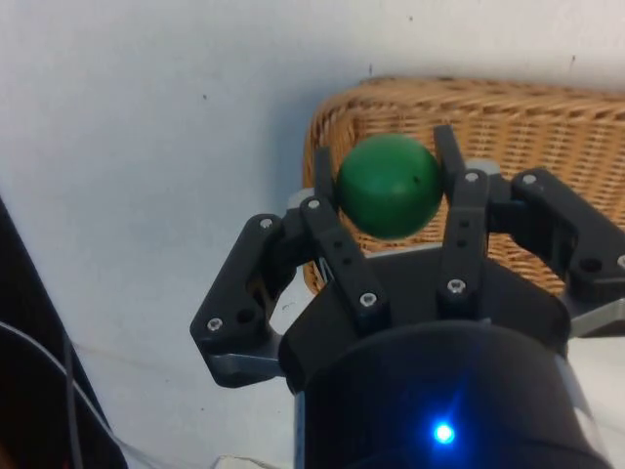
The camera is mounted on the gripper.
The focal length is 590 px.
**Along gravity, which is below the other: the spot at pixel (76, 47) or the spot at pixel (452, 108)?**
the spot at pixel (76, 47)

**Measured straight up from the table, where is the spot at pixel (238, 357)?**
27.1 centimeters

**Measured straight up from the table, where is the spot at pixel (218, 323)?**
26.5 centimeters

